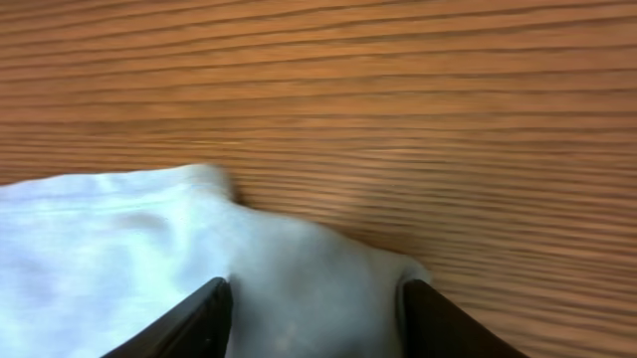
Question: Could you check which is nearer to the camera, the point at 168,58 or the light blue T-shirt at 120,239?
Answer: The light blue T-shirt at 120,239

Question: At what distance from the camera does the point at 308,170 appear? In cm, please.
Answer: 12 cm

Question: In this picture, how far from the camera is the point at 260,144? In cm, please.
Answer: 13 cm

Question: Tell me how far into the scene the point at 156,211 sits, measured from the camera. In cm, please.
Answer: 11 cm

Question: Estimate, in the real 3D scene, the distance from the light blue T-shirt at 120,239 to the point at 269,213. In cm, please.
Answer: 5 cm

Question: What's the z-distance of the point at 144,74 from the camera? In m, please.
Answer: 0.15 m

